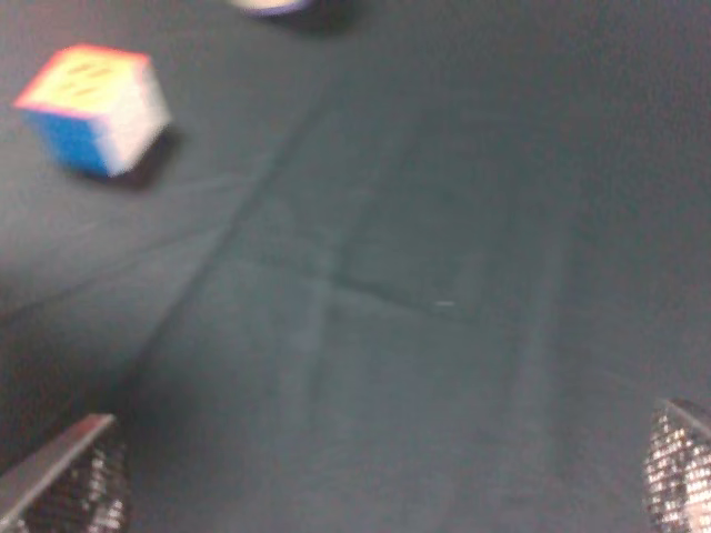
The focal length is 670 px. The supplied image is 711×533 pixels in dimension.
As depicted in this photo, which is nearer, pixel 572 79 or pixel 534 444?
pixel 534 444

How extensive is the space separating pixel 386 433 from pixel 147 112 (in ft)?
0.969

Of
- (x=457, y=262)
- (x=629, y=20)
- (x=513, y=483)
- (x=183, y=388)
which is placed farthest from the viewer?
(x=629, y=20)

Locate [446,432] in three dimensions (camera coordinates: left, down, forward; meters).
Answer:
(-0.049, 0.090, 0.371)

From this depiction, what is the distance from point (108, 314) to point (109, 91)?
0.500ft

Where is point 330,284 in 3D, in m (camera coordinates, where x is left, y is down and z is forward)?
(0.017, 0.011, 0.429)

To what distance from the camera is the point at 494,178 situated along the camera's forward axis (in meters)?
0.473

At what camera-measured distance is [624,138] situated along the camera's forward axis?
48.8 centimetres

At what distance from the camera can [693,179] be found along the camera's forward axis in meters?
0.464

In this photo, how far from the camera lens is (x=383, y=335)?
407 millimetres

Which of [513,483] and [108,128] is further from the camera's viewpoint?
[108,128]

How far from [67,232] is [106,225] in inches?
1.02

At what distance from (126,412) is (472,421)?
0.195m

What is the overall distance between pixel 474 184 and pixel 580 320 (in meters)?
0.121

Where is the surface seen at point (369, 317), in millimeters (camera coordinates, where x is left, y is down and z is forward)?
(-7, 30, 415)

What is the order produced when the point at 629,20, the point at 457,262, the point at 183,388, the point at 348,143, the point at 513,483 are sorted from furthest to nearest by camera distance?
the point at 629,20, the point at 348,143, the point at 457,262, the point at 183,388, the point at 513,483

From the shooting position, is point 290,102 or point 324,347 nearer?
point 324,347

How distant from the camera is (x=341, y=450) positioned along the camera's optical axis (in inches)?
14.52

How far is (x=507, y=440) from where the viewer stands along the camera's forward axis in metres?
0.368

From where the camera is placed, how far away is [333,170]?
48.4cm

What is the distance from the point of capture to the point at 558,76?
52.9 cm

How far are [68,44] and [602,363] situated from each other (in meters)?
0.495

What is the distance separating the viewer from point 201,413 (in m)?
0.385
